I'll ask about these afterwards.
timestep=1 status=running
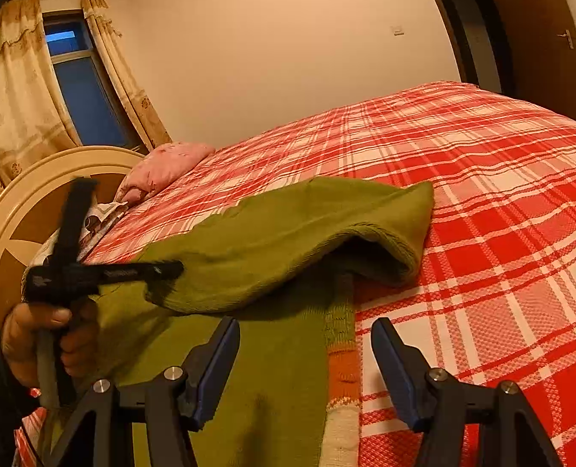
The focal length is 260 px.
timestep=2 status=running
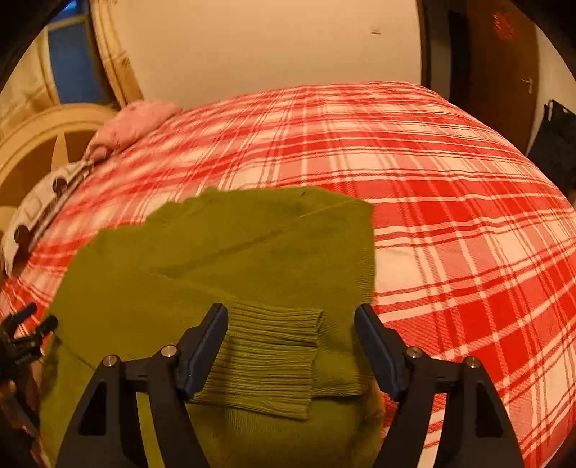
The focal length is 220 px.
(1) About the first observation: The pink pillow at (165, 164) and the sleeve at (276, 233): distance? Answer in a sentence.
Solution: They're about 1.136 m apart.
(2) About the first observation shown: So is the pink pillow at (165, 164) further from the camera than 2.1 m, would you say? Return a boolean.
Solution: false
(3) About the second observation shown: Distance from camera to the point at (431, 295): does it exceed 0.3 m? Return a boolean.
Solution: false
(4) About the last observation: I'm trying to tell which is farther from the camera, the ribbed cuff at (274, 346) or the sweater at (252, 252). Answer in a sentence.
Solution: The sweater is the more distant one.
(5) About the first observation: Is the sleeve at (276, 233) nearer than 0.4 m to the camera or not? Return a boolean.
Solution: true
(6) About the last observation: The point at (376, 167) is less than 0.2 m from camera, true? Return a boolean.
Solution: false
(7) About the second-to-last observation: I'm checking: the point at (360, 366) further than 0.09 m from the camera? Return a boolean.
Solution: true
